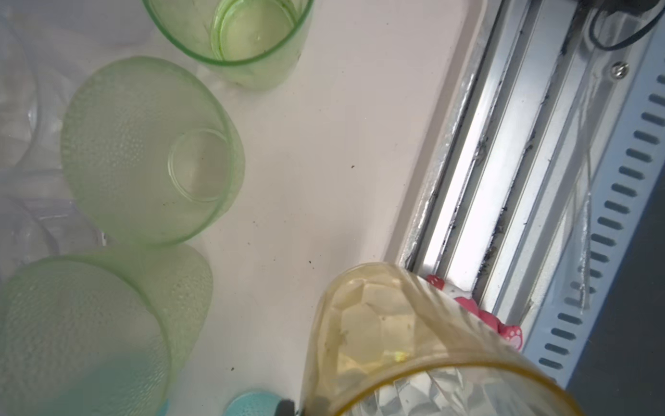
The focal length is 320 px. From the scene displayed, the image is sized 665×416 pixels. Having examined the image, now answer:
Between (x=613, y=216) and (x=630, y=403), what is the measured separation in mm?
132

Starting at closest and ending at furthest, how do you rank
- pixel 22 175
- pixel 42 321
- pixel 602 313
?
1. pixel 42 321
2. pixel 22 175
3. pixel 602 313

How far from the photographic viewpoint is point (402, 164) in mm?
220

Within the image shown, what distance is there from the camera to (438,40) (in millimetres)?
215

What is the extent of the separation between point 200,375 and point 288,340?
0.226 feet

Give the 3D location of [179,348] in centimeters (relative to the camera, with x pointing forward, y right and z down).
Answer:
(12.8, -6.5, 5.5)

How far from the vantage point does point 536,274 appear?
23.3cm

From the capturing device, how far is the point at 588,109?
22.6 cm

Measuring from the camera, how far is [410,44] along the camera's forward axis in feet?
0.703

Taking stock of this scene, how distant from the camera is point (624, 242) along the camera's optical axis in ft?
0.766

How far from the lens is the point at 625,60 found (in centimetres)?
22.3

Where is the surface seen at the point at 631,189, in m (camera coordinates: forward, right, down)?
(0.231, 0.195, -0.010)

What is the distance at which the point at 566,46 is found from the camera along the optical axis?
22.4cm

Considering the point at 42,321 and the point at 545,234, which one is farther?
the point at 545,234

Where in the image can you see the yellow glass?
(428, 361)

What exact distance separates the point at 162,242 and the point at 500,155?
0.696 feet

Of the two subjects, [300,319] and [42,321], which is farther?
[300,319]

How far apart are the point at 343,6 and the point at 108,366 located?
8.61 inches
